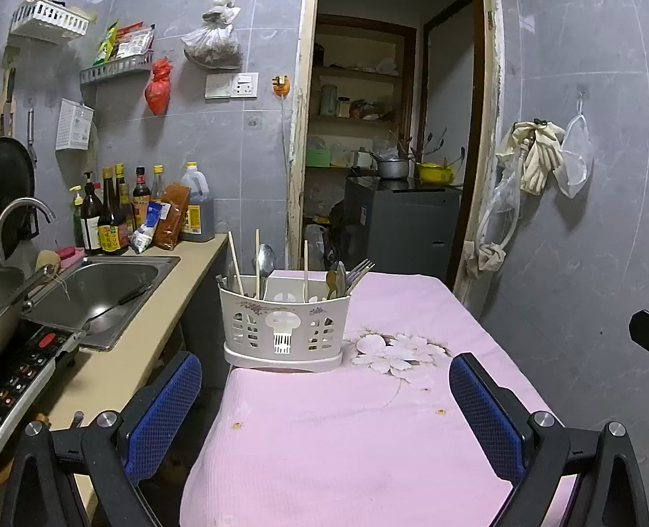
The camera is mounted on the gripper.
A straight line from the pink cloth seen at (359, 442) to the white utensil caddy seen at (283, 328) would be 18.2 centimetres long.
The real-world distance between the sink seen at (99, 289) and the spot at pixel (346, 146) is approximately 195.7 centimetres.
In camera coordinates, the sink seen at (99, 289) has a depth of 71.9 centimetres.
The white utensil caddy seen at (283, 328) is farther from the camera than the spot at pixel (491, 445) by 33.9 centimetres.
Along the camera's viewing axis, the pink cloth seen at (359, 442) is 32.0 centimetres out.
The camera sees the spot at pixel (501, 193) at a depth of 89.9 centimetres.
